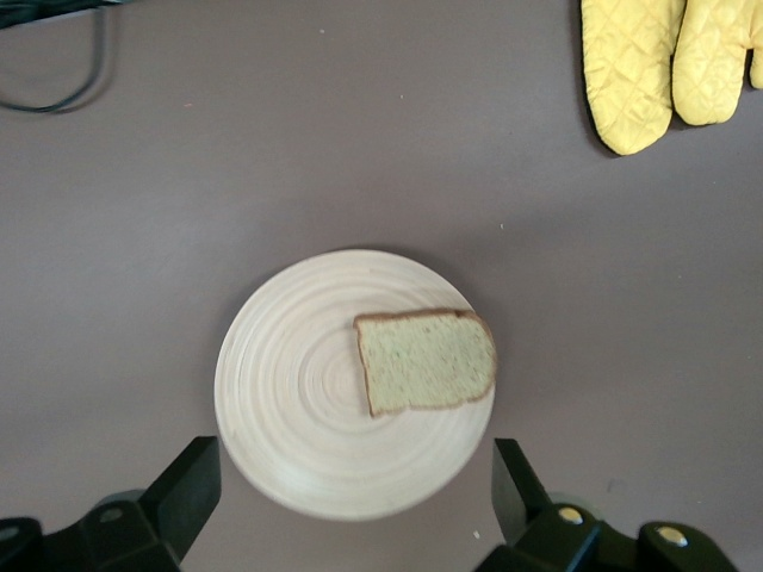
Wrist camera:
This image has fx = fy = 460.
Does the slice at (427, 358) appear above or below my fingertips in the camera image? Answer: Above.
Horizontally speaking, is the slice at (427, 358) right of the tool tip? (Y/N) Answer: Y.
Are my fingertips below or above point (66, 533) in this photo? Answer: Above.
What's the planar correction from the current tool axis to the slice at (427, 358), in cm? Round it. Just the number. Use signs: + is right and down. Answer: 5, 4
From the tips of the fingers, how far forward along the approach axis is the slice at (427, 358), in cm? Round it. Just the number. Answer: 33
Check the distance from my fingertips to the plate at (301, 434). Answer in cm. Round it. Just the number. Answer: 38
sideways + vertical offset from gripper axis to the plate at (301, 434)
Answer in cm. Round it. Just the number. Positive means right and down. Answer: -9, 13
